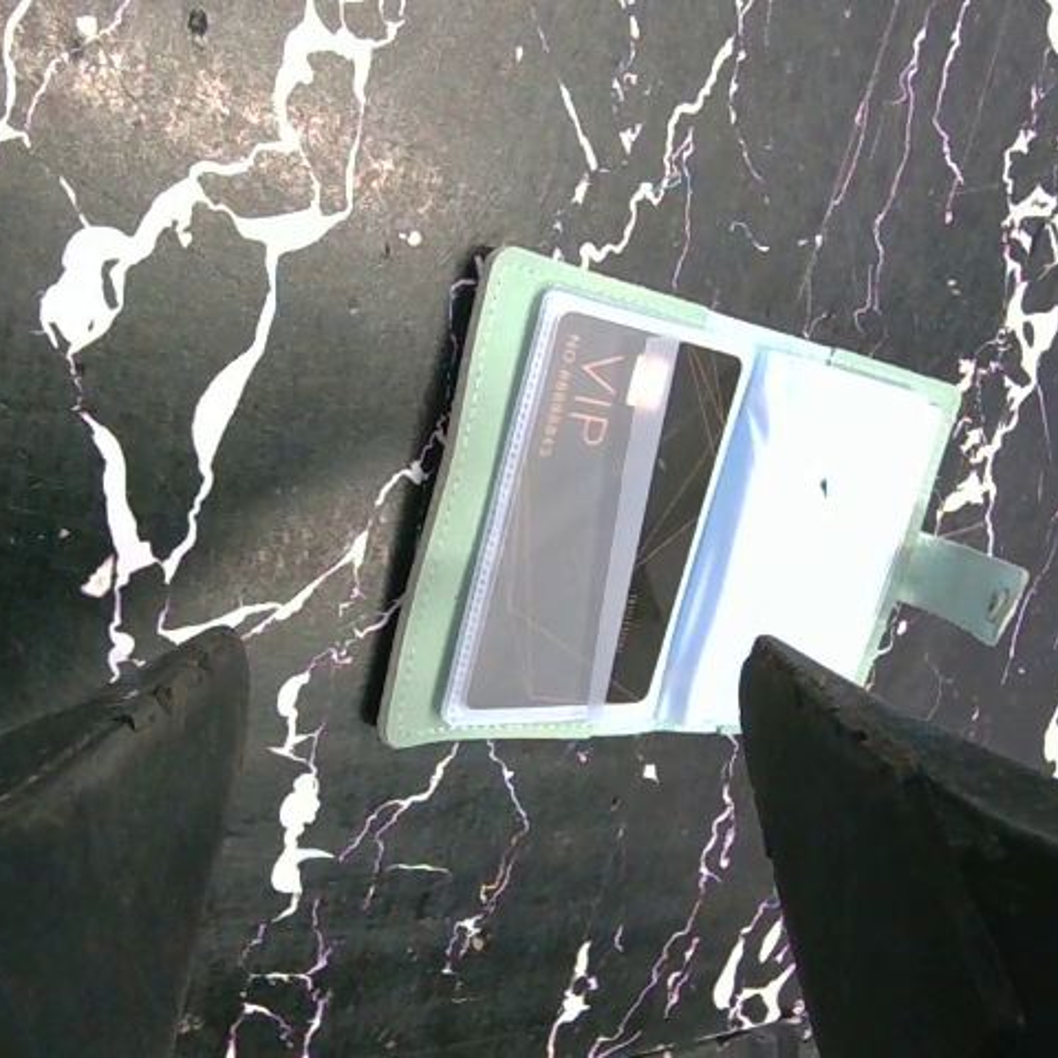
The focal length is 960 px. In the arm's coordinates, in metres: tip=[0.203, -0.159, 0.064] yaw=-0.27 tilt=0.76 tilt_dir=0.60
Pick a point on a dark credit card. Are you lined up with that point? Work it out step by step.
Dark credit card: pixel (706, 373)
Going straight down, the gripper lands at: (361, 557)
Error right in the image: about 0.079 m
Error up in the image: about 0.032 m
Image right, in the arm's axes = (cos(yaw), sin(yaw)) = (cos(-0.27), sin(-0.27)) = (0.964, -0.267)
Image up, in the arm's axes = (-sin(yaw), cos(yaw)) = (0.267, 0.964)
Move = error right * image right + error up * image up = 0.079 * (0.964, -0.267) + 0.032 * (0.267, 0.964) = (0.085, 0.010) m
New position = tip + move = (0.203, -0.159) + (0.085, 0.010) = (0.288, -0.149) m
Distance to move = sqrt(0.085^2 + 0.010^2) = 0.086 m
Lined up (within 0.02 m)? 0.086 >= 0.02, so no
